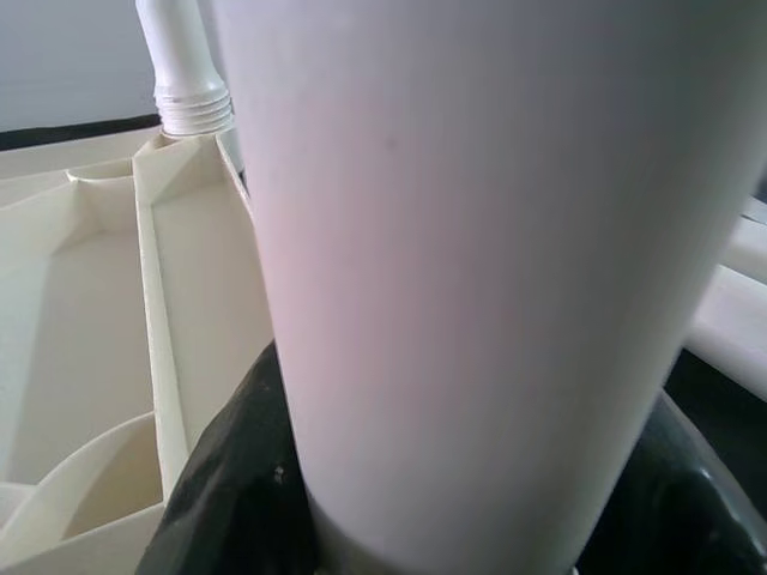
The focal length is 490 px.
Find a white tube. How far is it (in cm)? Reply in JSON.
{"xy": [193, 101], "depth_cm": 29.0}
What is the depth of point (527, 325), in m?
0.050
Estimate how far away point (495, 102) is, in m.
0.040
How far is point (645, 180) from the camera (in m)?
0.043
